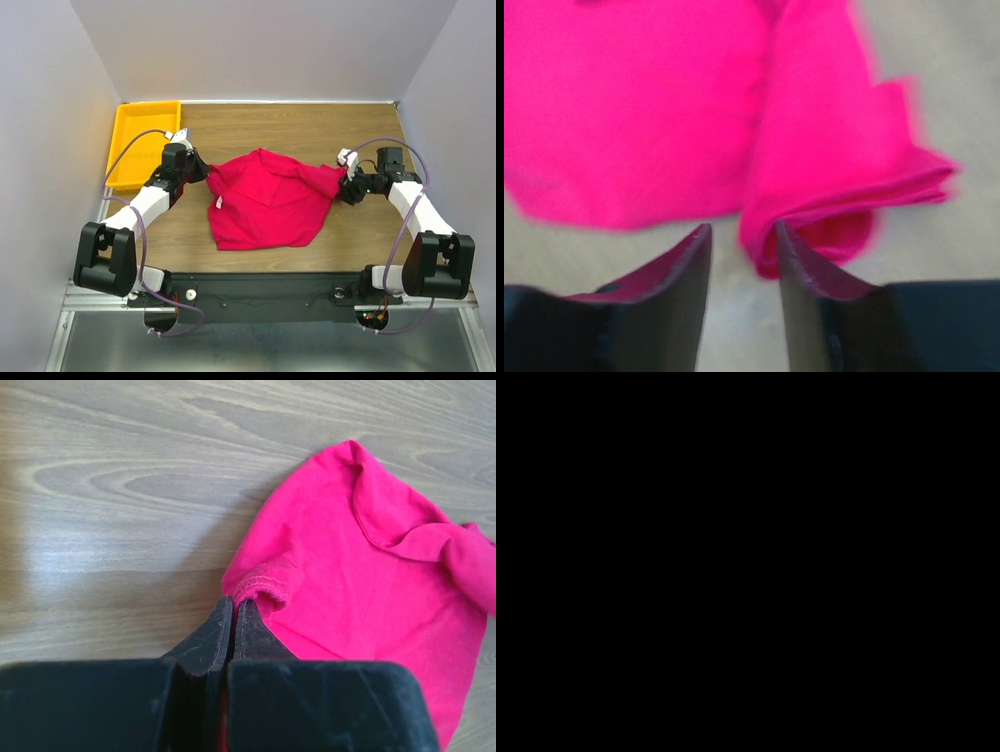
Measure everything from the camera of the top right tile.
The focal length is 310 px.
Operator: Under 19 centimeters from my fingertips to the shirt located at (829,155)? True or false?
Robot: true
